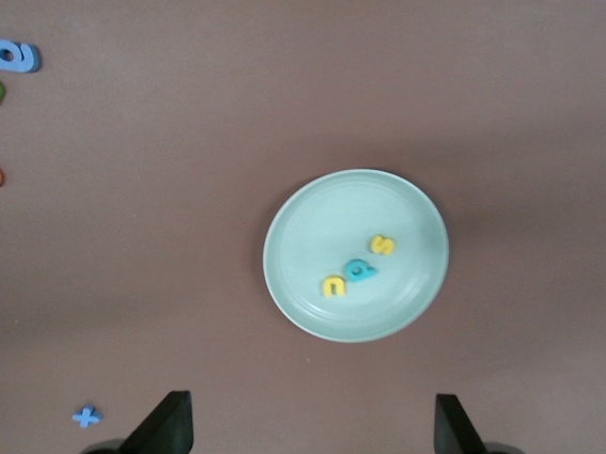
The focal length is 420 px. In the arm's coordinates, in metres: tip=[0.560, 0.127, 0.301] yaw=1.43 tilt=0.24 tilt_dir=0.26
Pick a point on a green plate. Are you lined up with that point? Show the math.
Green plate: at (322, 218)
Where the gripper would land: (304, 218)
Error right in the picture ~ 0.019 m
Error up in the picture ~ -0.001 m
Picture right, in the arm's axes = (cos(yaw), sin(yaw)) = (cos(1.43), sin(1.43)) = (0.140, 0.990)
Picture up, in the arm's axes = (-sin(yaw), cos(yaw)) = (-0.990, 0.140)
Move = error right * picture right + error up * picture up = 0.019 * (0.140, 0.990) + (-0.001) * (-0.990, 0.140) = (0.004, 0.019) m
Goal = tip + move = (0.560, 0.127) + (0.004, 0.019) = (0.564, 0.146) m
Length of the move = sqrt(0.004**2 + 0.019**2) = 0.019 m
Lined up (within 0.02 m)? 0.019 < 0.02, so yes
